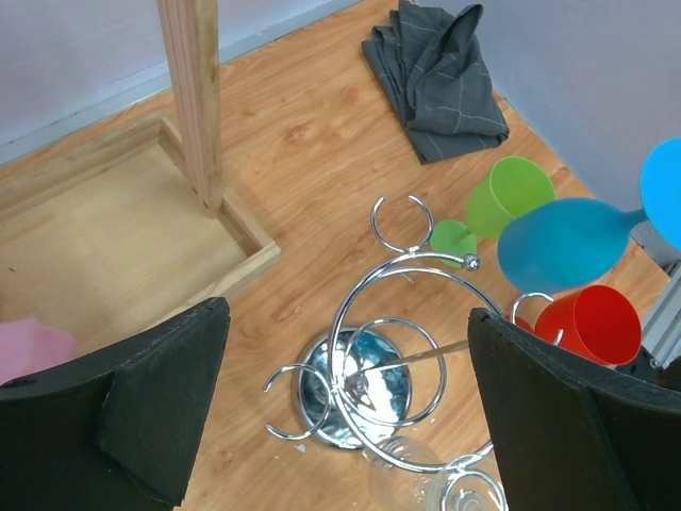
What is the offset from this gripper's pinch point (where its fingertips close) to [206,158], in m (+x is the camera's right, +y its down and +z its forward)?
(-0.134, -0.116, 0.249)

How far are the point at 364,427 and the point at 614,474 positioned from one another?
44.0 cm

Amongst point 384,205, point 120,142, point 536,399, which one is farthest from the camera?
point 384,205

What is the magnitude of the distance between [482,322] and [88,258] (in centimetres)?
48.2

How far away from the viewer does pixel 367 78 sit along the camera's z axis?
26.27 inches

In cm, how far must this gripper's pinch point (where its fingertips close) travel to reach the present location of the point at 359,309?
39.4

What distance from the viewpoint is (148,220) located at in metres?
0.503

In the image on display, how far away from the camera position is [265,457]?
1.504ft

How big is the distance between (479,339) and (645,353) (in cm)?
64.7

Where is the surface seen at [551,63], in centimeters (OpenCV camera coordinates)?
(34.4, -32.9, 69.2)

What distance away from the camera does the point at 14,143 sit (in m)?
0.507

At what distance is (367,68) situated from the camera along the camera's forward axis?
0.674 metres

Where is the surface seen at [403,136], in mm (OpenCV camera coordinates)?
(88, -191, 648)

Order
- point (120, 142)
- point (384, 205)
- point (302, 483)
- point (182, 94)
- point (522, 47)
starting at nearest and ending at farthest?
point (182, 94) → point (302, 483) → point (120, 142) → point (384, 205) → point (522, 47)

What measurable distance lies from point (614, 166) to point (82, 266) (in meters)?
0.823

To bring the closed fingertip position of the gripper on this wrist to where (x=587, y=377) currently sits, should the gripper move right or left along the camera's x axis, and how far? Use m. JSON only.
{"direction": "right", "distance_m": 0.050}

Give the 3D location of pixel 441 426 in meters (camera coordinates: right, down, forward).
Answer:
(0.117, 0.209, 0.517)

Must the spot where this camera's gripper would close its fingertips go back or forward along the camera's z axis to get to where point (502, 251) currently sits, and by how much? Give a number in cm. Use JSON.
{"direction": "forward", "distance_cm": 23.8}

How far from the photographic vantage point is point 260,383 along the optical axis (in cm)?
48.2

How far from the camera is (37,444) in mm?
60

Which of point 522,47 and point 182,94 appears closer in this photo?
point 182,94

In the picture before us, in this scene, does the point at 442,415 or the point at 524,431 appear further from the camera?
the point at 442,415

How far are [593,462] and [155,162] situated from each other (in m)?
0.561

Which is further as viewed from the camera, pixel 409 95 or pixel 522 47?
pixel 522 47

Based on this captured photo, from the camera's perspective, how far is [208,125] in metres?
0.348

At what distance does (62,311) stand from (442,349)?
1.341 ft

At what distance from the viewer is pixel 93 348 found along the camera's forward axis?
1.460 ft
